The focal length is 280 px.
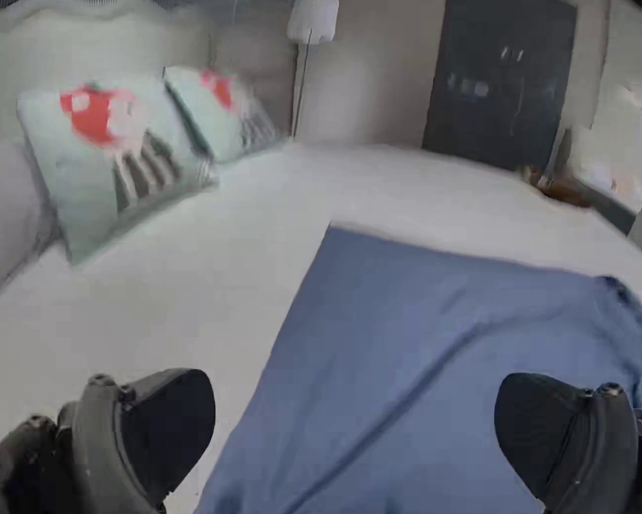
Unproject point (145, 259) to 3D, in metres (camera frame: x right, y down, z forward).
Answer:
(-0.288, 0.007, 0.408)

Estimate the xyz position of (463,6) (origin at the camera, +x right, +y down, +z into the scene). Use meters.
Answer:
(1.263, -2.375, 1.683)

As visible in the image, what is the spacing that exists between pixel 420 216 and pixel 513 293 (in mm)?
285

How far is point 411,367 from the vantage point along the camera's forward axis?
274mm

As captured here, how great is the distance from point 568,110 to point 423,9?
184.8cm

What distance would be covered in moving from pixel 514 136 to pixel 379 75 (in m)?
1.52

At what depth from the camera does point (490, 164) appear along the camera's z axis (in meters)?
2.47

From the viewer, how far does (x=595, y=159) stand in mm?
1810

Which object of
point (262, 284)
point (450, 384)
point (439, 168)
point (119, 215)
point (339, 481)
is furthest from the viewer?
point (439, 168)

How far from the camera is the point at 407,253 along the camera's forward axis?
0.46 metres

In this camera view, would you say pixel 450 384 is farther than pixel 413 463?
Yes

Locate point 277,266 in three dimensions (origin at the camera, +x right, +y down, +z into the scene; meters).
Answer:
(-0.065, 0.015, 0.417)

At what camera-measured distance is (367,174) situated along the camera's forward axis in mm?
844

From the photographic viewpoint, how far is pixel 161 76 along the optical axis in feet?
2.39

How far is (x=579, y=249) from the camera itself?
0.52 meters

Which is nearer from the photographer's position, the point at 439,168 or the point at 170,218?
the point at 170,218

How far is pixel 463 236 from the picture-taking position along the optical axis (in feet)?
1.73

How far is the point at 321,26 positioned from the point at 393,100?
1.08 metres

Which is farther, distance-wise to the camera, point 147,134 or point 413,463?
point 147,134

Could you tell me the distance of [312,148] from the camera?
1112mm

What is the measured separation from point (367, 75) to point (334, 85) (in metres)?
0.34

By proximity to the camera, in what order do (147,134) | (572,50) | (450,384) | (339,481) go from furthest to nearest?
(572,50), (147,134), (450,384), (339,481)

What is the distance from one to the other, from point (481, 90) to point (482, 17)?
77.5 cm
